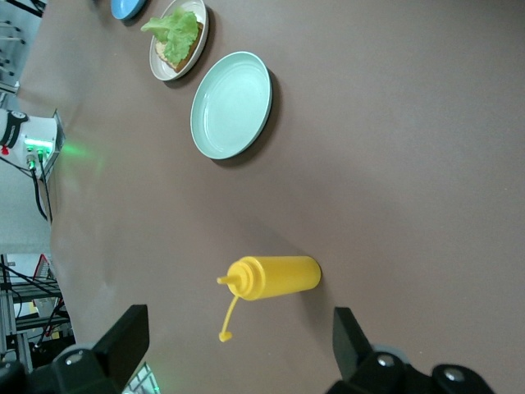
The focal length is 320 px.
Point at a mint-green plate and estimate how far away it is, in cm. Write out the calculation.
Pixel: (232, 102)
Edges: (207, 155), (256, 56)
Apparent size = √((256 - 207)² + (155 - 56)²) = 110 px
Real size ≈ 19.6 cm
Distance = focal length · real size / apparent size = 320 · 19.6 / 110 = 57.0 cm
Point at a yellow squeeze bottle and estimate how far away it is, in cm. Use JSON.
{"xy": [254, 278], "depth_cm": 34.1}
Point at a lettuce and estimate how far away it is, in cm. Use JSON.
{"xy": [175, 30], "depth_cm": 67.7}
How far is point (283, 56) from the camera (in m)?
0.542
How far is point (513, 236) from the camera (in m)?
0.321
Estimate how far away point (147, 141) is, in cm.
77.2
